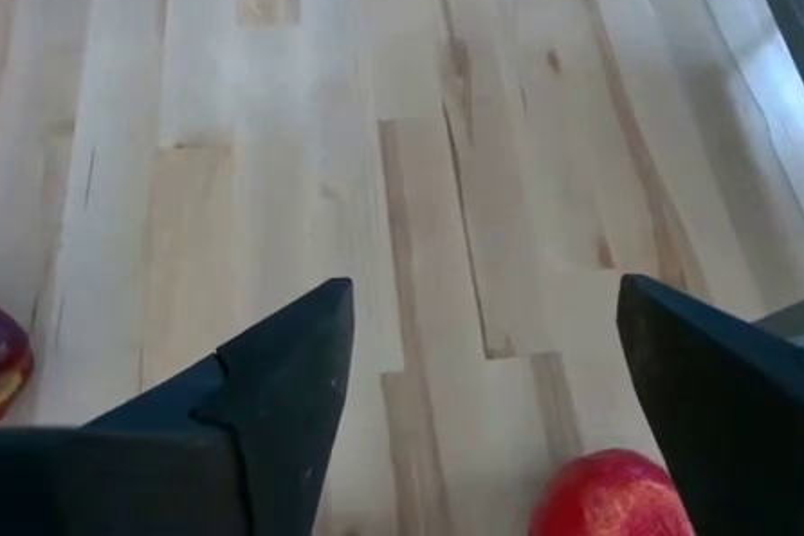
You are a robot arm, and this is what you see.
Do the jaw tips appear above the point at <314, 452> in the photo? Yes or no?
yes

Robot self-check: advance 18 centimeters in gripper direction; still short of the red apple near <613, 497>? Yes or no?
no

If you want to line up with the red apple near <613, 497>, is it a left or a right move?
right

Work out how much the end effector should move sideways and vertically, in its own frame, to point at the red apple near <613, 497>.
right by 5.8 centimeters; down by 13.6 centimeters

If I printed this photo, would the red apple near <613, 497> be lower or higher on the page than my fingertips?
lower

